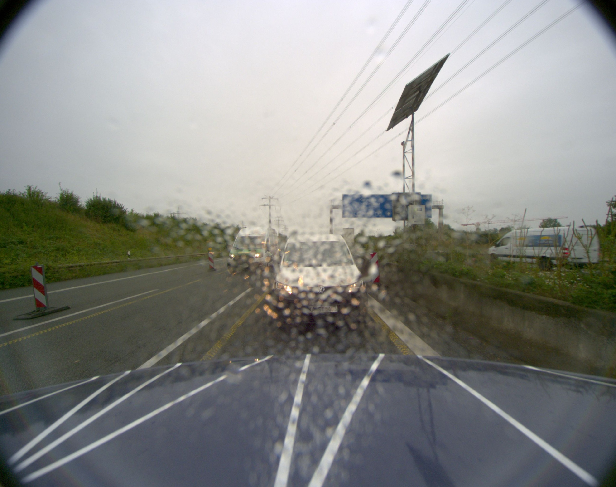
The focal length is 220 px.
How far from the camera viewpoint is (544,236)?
45.1ft

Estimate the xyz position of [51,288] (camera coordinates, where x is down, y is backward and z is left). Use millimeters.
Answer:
(1870, -9430, 11215)

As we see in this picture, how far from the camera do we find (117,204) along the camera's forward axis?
26.1 m

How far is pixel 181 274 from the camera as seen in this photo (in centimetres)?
1346

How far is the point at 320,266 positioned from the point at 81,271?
48.5 ft

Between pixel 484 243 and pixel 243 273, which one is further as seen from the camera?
pixel 484 243

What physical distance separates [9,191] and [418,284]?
29.9 metres

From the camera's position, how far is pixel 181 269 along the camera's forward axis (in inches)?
620

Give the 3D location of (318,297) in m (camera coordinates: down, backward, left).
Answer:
(0.86, -3.65, -0.16)

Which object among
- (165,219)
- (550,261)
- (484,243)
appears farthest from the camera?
(165,219)

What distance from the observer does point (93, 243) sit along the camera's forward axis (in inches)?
726

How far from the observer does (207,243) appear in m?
40.0

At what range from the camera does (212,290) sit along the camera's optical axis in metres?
8.15

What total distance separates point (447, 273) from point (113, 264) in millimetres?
18341

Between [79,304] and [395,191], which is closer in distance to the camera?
[79,304]

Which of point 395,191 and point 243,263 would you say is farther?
point 395,191

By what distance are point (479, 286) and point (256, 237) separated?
10.6m

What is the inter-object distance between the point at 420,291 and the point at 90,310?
8759 mm

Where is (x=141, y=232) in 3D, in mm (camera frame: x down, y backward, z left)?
(-1700, -27676, 21441)

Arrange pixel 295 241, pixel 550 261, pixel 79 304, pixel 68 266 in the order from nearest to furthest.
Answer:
pixel 550 261, pixel 295 241, pixel 79 304, pixel 68 266

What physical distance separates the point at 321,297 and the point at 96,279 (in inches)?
579

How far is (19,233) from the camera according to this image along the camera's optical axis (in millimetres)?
15088

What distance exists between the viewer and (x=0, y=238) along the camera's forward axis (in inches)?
495
